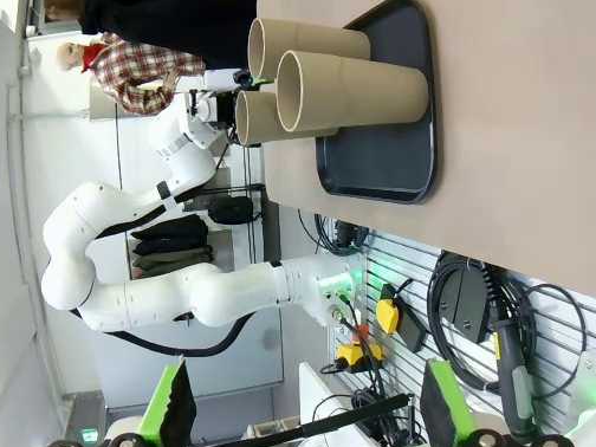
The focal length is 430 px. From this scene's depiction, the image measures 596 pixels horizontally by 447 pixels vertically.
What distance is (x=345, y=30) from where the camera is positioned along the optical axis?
1.840ft

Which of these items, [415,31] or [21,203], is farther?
[21,203]

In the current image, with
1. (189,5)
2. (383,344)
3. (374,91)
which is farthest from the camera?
(189,5)

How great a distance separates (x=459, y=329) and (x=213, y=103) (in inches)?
23.48

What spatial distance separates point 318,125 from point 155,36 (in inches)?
62.60

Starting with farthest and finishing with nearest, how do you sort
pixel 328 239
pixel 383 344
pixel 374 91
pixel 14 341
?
1. pixel 14 341
2. pixel 328 239
3. pixel 383 344
4. pixel 374 91

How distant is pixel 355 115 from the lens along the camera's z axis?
0.44 m

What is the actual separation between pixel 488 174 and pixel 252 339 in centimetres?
405.3

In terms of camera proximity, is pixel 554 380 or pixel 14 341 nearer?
pixel 554 380

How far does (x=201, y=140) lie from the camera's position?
2.735 feet

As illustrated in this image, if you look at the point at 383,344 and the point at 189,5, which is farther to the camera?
the point at 189,5

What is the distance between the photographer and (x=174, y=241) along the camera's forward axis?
3.88m

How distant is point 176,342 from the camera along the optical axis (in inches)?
154.87

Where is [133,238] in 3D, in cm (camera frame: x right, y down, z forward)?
(-160.8, 12.9, 395.4)

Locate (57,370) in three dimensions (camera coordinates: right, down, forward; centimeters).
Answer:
(-255.7, 151.9, 382.8)

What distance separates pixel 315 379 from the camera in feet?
3.82

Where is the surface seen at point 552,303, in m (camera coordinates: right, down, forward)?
(0.329, 0.097, 0.475)

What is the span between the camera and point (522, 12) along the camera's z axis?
12.31 inches

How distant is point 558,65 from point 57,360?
477.3 cm

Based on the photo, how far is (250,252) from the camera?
4494 mm

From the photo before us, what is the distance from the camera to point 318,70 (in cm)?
40.6

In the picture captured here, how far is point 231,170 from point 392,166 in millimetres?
3911

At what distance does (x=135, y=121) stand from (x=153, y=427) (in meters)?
4.30
